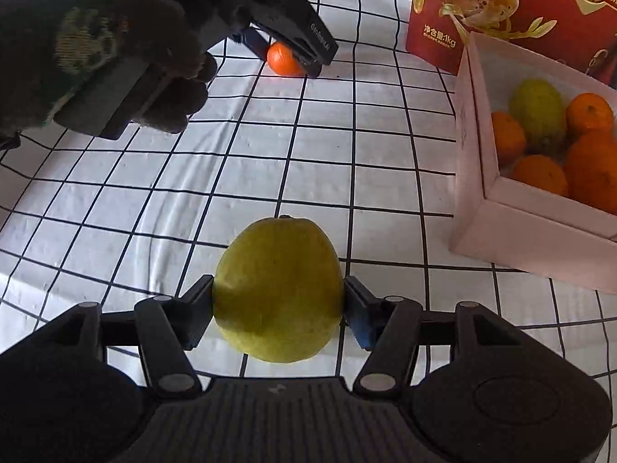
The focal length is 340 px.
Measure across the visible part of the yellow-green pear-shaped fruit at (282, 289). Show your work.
Physical size ~ 4.7 cm
Edges: (213, 285), (343, 293)
Size in pixels = sqrt((343 - 213)**2 + (293 - 285)**2) = 130 px
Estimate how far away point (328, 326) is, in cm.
11.6
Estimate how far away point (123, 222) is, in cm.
22.2
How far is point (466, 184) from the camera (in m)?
0.18
